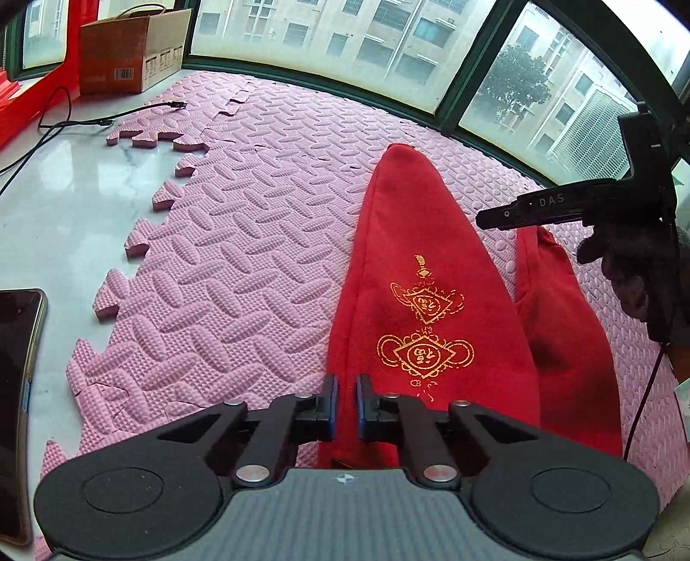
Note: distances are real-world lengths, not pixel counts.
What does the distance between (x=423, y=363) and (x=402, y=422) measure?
0.103 meters

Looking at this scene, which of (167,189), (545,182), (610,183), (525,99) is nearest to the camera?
(610,183)

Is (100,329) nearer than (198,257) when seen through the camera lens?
Yes

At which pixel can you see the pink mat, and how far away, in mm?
[242, 242], 231 mm

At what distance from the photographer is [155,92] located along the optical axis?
1.219 feet

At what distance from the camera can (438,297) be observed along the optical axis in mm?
217

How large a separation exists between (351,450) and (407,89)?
0.697m

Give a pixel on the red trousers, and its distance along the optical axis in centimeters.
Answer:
(414, 276), 22.6 centimeters

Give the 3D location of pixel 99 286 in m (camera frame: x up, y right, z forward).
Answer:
(0.013, -0.172, 0.175)

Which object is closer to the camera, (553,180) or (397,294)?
(397,294)

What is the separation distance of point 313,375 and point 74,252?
0.209 meters

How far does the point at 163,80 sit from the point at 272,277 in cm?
52.3

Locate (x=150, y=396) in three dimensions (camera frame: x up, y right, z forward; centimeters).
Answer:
(-4.9, -10.5, 14.3)

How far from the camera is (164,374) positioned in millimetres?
153

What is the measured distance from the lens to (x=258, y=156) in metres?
0.311

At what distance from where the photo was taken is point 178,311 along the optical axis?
178mm

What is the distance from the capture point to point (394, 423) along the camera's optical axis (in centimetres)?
9.8

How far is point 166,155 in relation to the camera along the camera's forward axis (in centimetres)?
28.2

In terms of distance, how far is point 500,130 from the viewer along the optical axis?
0.627 metres
